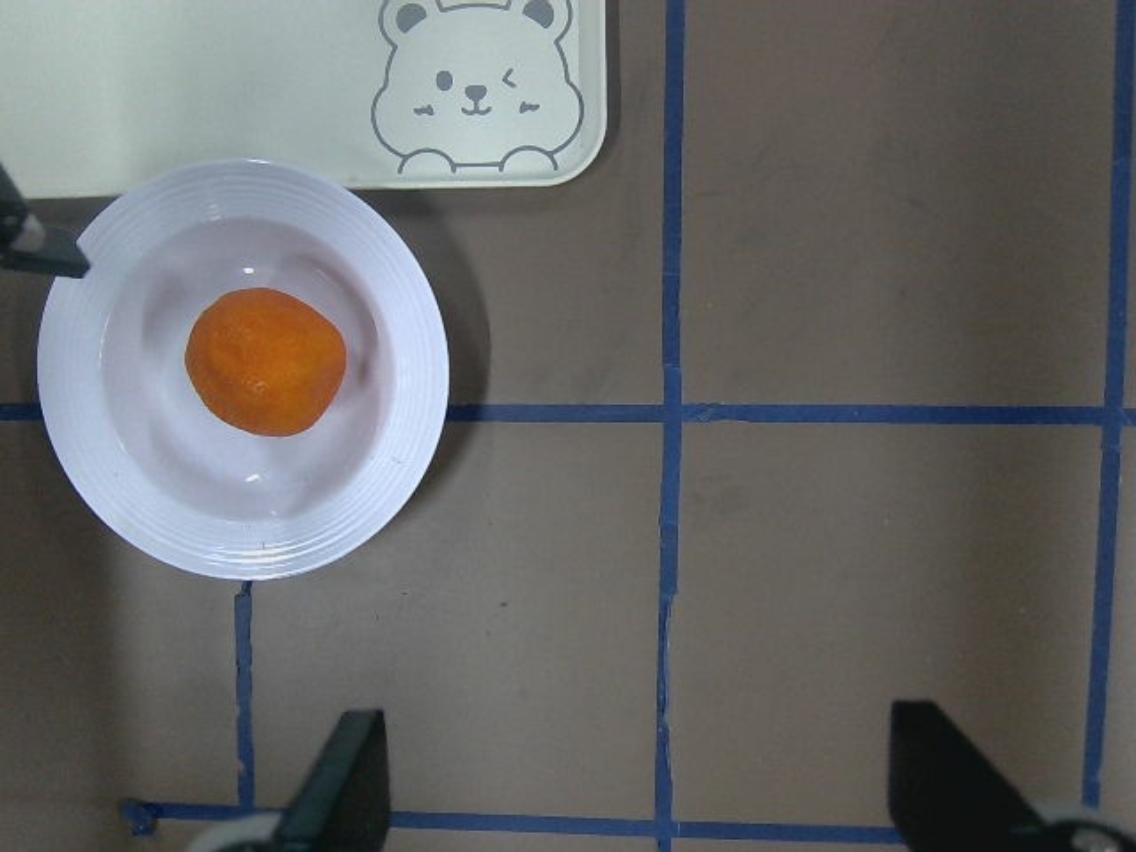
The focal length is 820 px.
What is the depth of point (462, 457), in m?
0.47
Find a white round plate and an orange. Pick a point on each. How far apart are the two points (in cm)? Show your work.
White round plate: at (222, 501), depth ≈ 45.4 cm
Orange: at (267, 355), depth ≈ 39.7 cm
Gap in the image plane ≈ 8.9 cm
Depth gap = 45.4 - 39.7 = 5.7 cm
Straight-line distance = √(gap in the image plane² + depth gap²) = √(8.9² + 5.7²) = 10.6 cm
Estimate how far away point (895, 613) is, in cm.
45.8
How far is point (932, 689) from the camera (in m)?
0.46
